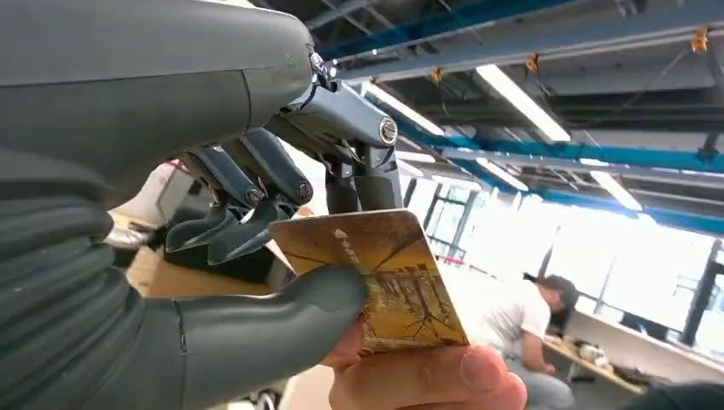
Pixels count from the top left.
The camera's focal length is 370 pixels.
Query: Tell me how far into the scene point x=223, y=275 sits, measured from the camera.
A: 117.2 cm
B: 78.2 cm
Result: B: 78.2 cm
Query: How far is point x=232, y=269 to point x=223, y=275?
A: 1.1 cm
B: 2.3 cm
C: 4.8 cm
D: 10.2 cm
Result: B: 2.3 cm
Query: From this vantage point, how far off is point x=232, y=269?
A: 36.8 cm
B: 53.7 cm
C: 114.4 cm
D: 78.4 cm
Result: D: 78.4 cm
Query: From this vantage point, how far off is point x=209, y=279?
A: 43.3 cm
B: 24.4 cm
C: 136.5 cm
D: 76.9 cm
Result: D: 76.9 cm
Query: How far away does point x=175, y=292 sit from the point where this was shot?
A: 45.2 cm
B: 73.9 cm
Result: B: 73.9 cm
